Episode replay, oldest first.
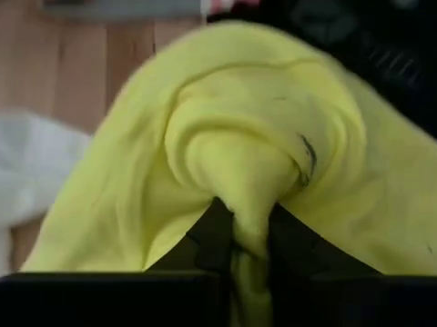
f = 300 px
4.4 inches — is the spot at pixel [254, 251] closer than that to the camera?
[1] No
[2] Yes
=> 2
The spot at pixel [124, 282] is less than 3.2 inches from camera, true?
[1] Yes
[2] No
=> 1
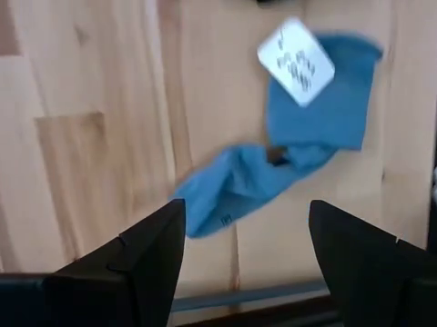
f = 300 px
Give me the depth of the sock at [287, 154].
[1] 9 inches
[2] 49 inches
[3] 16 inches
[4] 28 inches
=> 1
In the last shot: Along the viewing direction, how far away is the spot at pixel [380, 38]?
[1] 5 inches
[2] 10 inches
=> 2
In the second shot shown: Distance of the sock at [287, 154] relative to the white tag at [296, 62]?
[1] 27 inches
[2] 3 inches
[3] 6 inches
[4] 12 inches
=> 2
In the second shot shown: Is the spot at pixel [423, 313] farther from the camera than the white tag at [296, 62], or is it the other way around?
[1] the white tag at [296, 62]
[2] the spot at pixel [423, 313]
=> 1
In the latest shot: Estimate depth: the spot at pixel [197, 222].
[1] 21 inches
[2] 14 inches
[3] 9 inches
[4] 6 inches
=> 3
